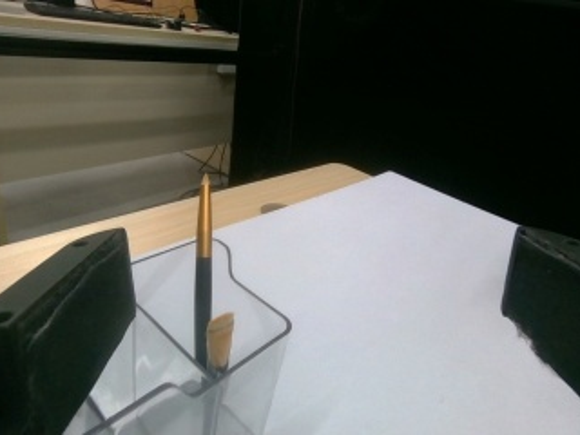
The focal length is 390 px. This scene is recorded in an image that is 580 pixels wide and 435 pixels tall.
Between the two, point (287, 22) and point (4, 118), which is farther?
point (287, 22)

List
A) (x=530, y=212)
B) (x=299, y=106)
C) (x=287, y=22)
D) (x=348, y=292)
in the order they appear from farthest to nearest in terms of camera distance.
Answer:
(x=299, y=106) → (x=287, y=22) → (x=530, y=212) → (x=348, y=292)

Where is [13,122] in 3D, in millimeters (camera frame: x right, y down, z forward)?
(-874, -301, 1209)

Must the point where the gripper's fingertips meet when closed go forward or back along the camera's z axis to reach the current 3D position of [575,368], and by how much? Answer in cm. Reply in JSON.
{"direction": "back", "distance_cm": 4.1}

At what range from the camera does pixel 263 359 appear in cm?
16.0

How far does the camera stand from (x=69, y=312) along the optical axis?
0.214 feet

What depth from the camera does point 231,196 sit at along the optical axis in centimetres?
51.3

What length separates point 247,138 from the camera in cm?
151.2

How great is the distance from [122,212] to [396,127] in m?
1.188

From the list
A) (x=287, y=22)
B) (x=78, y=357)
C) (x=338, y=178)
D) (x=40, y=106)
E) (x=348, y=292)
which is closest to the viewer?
(x=78, y=357)

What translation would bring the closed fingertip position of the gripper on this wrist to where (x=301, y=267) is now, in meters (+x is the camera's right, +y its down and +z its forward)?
(0.004, 0.039, 0.254)

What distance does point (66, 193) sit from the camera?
5.624ft

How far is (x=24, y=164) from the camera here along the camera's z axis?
129.1 cm

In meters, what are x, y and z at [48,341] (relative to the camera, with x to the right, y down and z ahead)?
(-0.037, 0.019, 0.059)

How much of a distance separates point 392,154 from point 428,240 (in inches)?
39.89

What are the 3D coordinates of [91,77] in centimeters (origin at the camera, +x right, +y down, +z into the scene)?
(-69.4, -49.2, 134.8)

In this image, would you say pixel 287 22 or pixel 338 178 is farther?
pixel 287 22

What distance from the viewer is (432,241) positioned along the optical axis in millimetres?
458

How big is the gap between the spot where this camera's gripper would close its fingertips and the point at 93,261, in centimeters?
5.9

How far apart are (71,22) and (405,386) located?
1410 mm

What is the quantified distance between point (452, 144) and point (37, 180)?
5.565 feet

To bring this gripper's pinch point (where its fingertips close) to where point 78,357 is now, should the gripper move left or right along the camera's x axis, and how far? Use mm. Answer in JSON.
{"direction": "left", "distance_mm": 44}

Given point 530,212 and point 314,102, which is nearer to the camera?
point 530,212

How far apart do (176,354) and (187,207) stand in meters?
0.328

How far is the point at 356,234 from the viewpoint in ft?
1.459

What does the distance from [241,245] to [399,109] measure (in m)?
1.139

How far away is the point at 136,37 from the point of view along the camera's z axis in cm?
137.8
